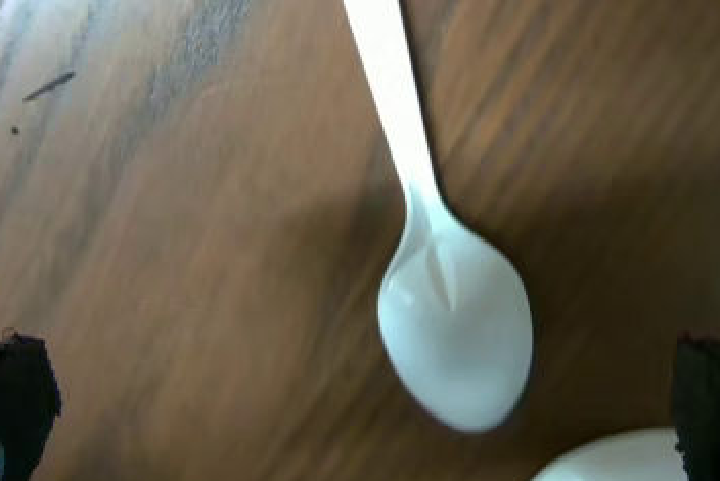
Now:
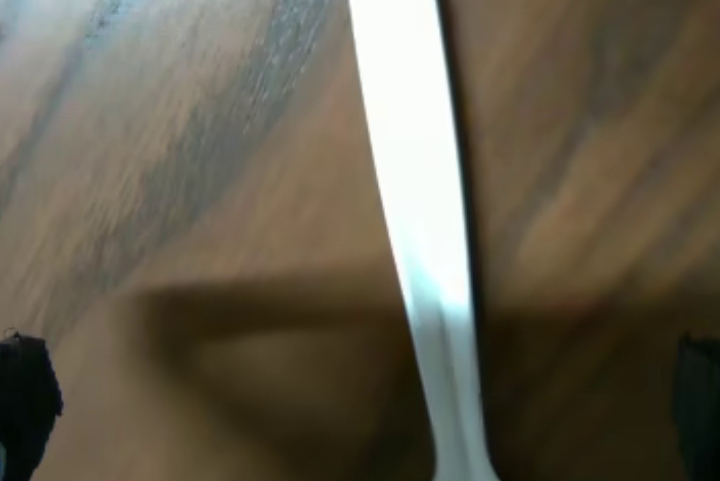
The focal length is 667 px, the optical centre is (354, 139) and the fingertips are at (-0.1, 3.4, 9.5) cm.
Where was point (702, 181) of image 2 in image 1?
out of view
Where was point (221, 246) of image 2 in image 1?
[239, 70]
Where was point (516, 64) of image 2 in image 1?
out of view
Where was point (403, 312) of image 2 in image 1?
[370, 98]
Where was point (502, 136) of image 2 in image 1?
out of view
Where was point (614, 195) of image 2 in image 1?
out of view
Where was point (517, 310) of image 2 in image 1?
[446, 85]
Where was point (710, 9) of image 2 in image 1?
out of view
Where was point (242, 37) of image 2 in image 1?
out of view
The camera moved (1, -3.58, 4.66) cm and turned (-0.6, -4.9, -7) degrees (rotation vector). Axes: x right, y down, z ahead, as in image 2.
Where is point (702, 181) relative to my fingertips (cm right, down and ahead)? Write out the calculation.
Match in image 1: out of view, so can't triangulate
Depth ≈ 9.2 cm
Right of the camera = (x - centre x) * depth / focal length = (702 - 354) * 9.2 / 667 = 4.8 cm
Down from the camera = (y - centre y) * depth / focal length = (181 - 139) * 9.2 / 667 = 0.6 cm
Offset = (right, down, depth) - fingertips = (4.8, 0.6, 9.2) - (-0.1, 3.4, 9.5) = (4.9, -2.8, -0.3) cm
Would the fingertips close on that exact spot? no
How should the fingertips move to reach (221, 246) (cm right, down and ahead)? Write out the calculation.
Match in image 1: (239, 70)
Lens distortion: small
With the camera's turn undone = (239, 70) rotated by (0.6, 4.9, 7) degrees = (306, 54)
Parallax in y = 54 - 246 = -192 px
Pixels from centre = 54 - 139 = -85 px
Depth = (focal length * move down - pixels from centre * move ahead) / parallax = (667 * (-3.58) - (-85) * 4.66) / (-192) = (-2387.86 - (-396.1)) / (-192) = -1991.76 / (-192) = 10.4 cm
Right of the camera = (x - centre x) * depth / focal length = (221 - 354) * 10.4 / 667 = -2.1 cm
Down from the camera = (y - centre y) * depth / focal length = (246 - 139) * 10.4 / 667 = 1.7 cm
Offset = (right, down, depth) - fingertips = (-2.1, 1.7, 10.4) - (-0.1, 3.4, 9.5) = (-2.0, -1.7, 0.9) cm
Would the fingertips close on that exact spot? no
